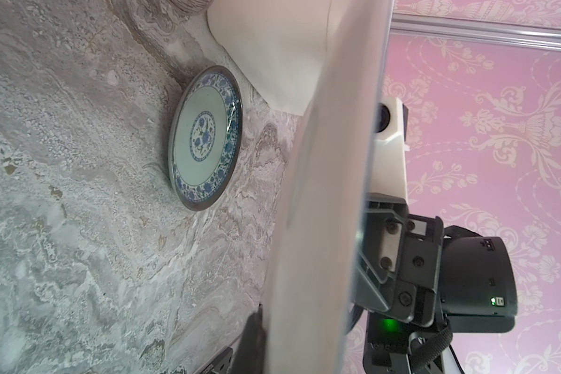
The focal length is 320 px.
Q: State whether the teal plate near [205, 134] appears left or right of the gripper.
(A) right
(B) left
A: B
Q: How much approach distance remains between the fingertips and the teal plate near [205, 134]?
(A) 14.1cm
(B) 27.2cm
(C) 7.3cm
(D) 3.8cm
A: B
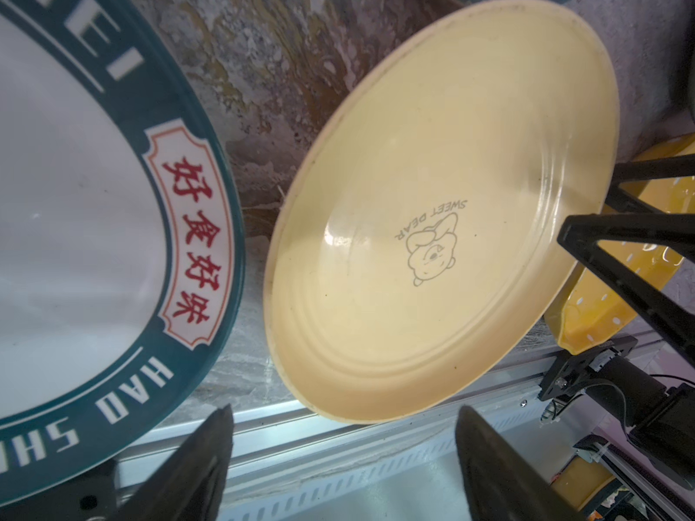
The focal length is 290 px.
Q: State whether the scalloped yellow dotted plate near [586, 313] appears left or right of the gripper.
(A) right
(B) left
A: A
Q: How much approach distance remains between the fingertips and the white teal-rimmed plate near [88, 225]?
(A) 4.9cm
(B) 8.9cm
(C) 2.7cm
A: C
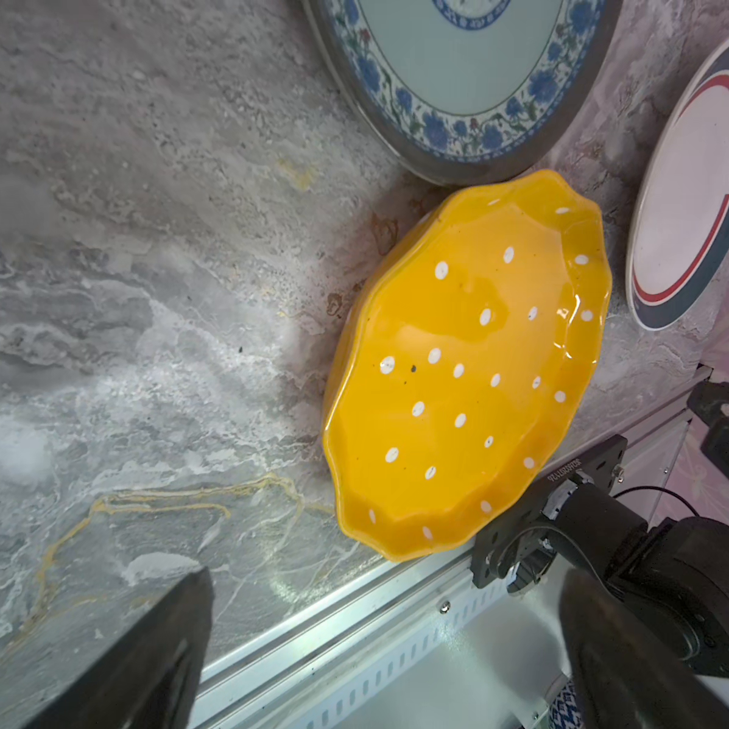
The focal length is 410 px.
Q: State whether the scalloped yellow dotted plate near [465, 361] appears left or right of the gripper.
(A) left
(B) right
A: B
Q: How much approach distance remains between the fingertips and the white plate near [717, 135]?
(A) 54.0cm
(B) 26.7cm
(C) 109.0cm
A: B
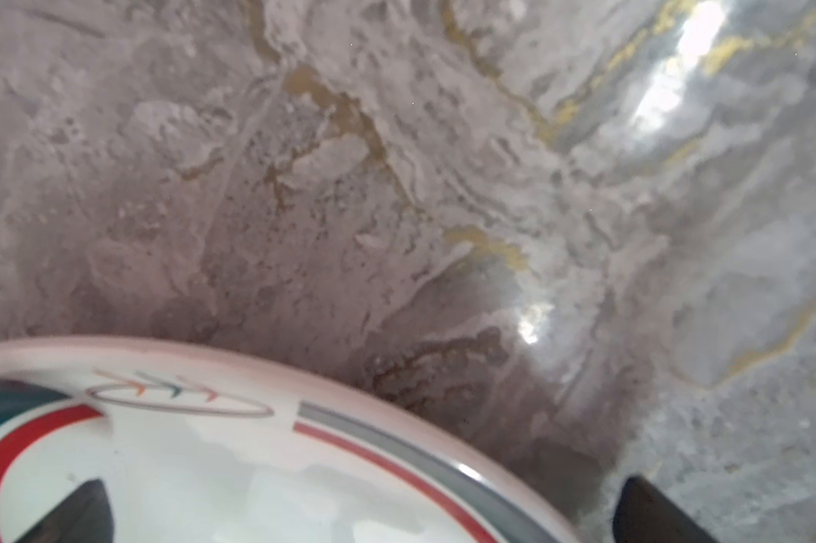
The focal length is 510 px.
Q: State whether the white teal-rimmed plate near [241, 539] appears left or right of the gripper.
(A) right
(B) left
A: B
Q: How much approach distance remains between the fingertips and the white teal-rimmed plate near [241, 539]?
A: 1.2cm
